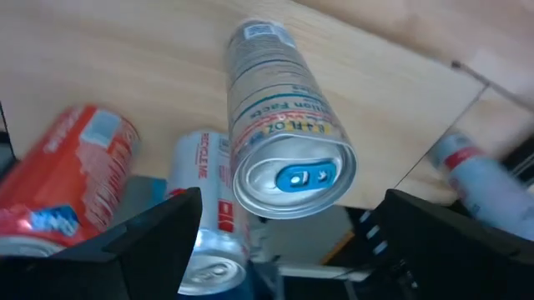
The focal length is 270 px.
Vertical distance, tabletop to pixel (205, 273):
12.2 cm
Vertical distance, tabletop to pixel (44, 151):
6.4 cm
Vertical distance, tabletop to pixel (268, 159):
13.5 cm
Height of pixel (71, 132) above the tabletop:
4.4 cm
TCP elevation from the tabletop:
14.1 cm
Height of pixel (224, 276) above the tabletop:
12.2 cm
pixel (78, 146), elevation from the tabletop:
5.8 cm
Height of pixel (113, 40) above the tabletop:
0.0 cm
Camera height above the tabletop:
21.1 cm
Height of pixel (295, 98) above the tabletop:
11.3 cm
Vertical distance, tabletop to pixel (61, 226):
11.3 cm
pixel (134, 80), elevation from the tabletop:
0.0 cm
